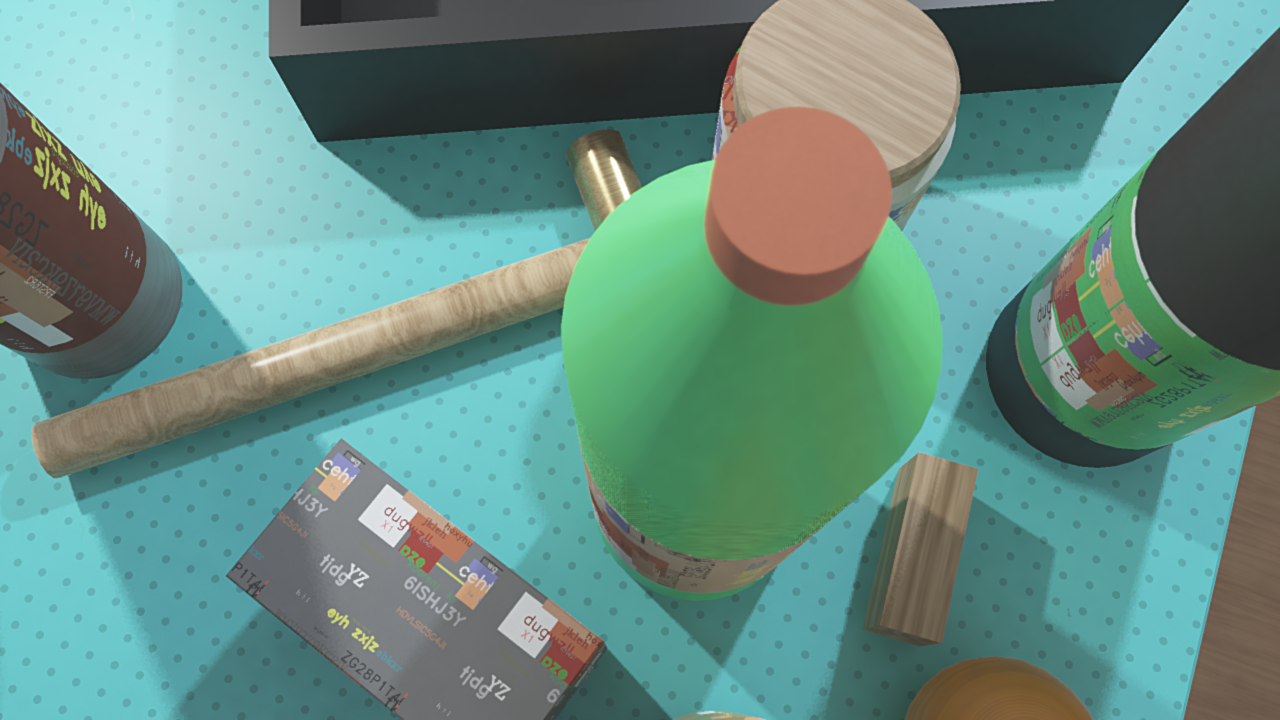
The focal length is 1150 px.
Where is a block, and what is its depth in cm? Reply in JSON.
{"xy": [921, 550], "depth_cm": 44.8}
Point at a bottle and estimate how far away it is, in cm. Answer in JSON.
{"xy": [747, 353], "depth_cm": 21.6}
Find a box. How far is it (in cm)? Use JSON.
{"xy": [412, 602], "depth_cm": 40.2}
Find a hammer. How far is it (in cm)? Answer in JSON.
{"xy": [340, 340], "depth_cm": 47.9}
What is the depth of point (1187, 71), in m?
0.546
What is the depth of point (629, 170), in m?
0.505
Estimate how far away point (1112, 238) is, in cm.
37.4
